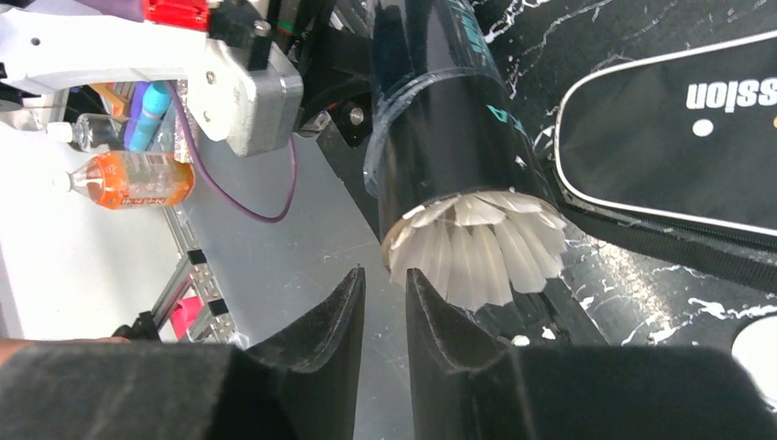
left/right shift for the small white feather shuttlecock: right 1.5 inches
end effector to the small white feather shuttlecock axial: 0.5 inches
